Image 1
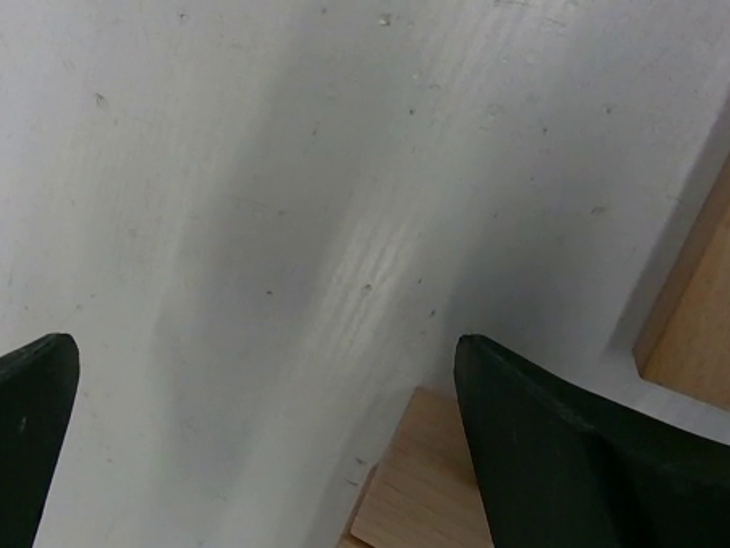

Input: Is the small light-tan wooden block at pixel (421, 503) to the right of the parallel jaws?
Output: Yes
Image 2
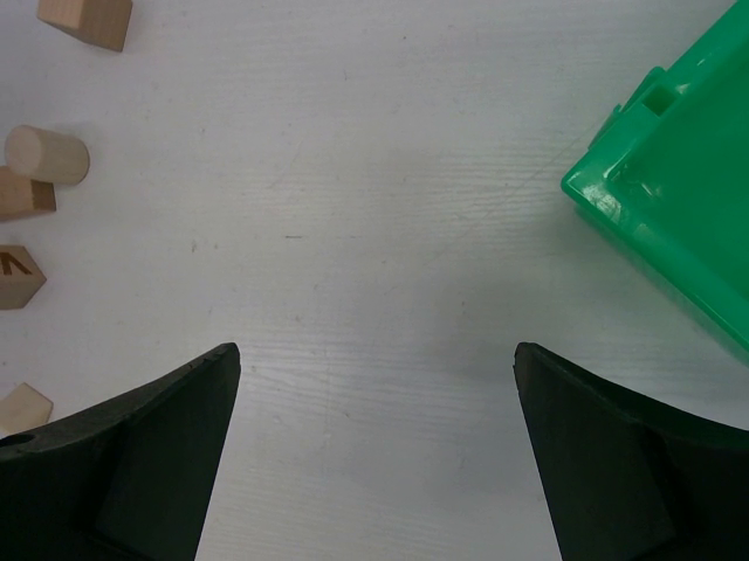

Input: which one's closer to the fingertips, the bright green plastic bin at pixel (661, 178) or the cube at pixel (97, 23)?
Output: The bright green plastic bin
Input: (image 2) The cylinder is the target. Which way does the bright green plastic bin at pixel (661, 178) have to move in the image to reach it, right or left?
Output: Left
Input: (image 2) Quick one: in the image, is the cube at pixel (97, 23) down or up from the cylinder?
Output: Up
